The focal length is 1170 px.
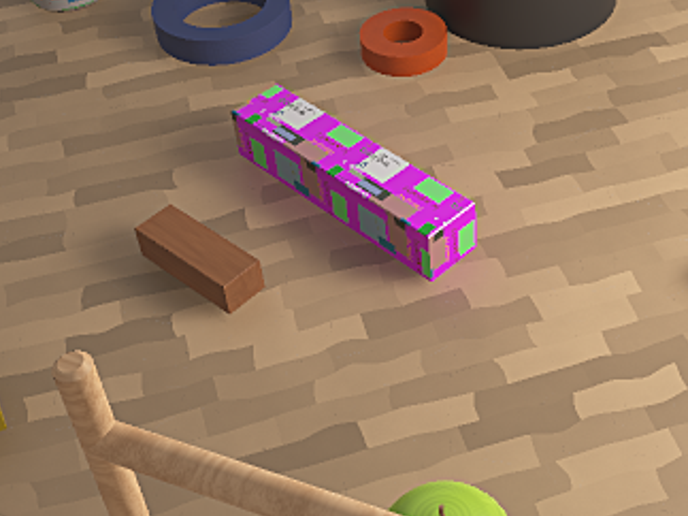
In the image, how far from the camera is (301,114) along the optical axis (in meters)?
0.827

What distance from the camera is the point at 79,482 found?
676 millimetres

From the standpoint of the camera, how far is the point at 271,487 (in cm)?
33.1

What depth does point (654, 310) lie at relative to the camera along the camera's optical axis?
0.719m

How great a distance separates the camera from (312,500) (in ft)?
1.069

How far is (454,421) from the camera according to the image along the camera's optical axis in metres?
0.677

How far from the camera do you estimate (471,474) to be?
65.0 centimetres

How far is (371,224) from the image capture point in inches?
30.43

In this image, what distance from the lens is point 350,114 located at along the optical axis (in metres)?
0.888

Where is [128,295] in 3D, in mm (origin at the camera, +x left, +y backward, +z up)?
(136, -775, -23)
